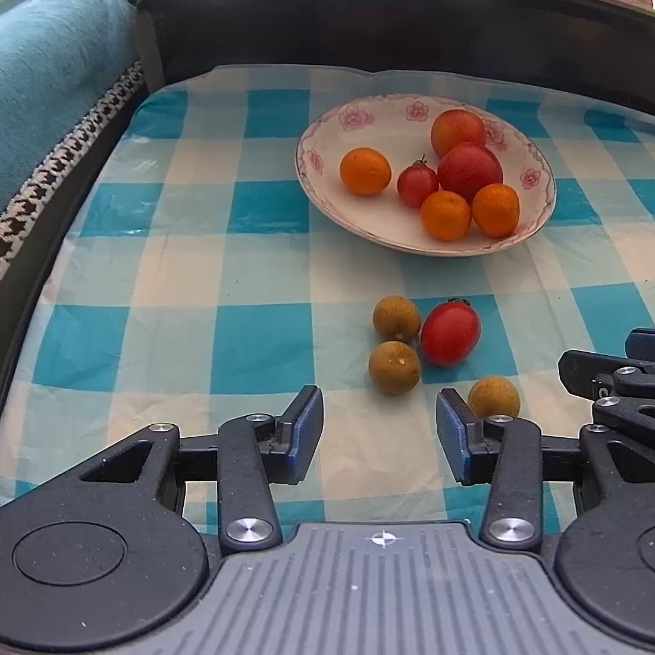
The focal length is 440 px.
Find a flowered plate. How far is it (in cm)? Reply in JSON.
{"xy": [392, 125], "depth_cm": 35.3}
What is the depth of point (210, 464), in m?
0.093
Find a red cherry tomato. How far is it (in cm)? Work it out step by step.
Position in the image: (451, 326)
Opposite edges: (425, 357), (473, 309)
Apparent size = sqrt((473 - 425)^2 + (357 - 309)^2) = 68 px
Real size: about 3.6 cm
Distance = focal length * real size / apparent size = 440 * 3.6 / 68 = 23.3 cm
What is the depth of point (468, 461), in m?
0.101
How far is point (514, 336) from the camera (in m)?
0.257
